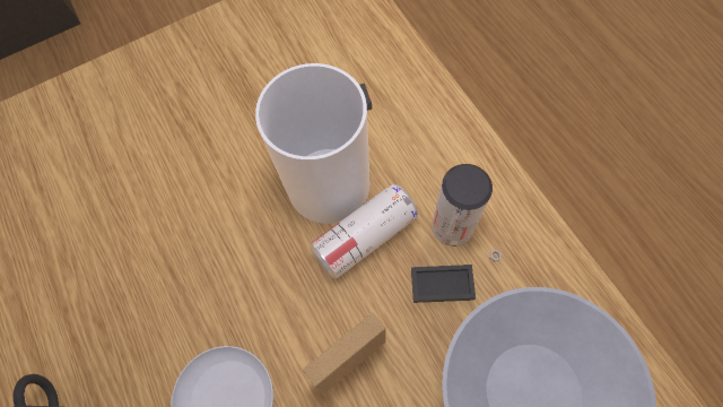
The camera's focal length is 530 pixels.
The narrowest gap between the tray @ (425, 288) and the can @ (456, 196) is 2.7cm.
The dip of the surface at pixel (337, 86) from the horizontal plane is 90 deg.
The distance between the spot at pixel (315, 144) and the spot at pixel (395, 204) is 14.6cm.
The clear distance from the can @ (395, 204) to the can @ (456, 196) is 1.9cm.
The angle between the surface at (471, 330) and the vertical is 40 deg.
